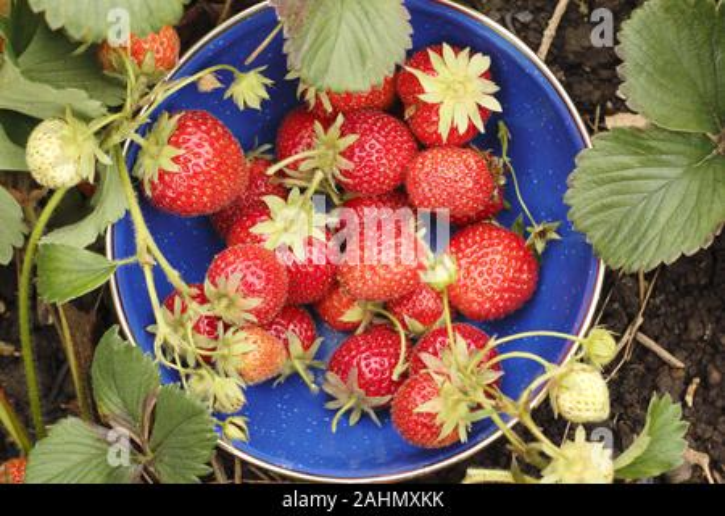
Q1. Relative to the camera, is the unripe white strawberry at (x=63, y=153) nearer than the green stalk at (x=28, y=312)? Yes or no?
A1. Yes.

Q2. The serrated green leaf at (x=76, y=457) is how far from the camera, in m?
A2. 0.689 m.

Q3. Check whether the distance from the camera to the ripe red strawberry at (x=192, y=165) is below 0.3 m. Yes or no?
A3. No.

Q4. So how far away from us is the strawberry calyx at (x=458, y=89) in this picture, in m?
A4. 0.696 m.

Q5. i need the depth for the spot at (x=501, y=260)
Answer in m.
A5. 0.707 m.

Q6. I need to know if the spot at (x=169, y=162) is closer than 0.9 m to the camera. Yes or no?
A6. Yes.

Q7. Now find how far the spot at (x=169, y=162) is from the ripe red strawberry at (x=192, y=165). Answer in m.
A7. 0.009 m.

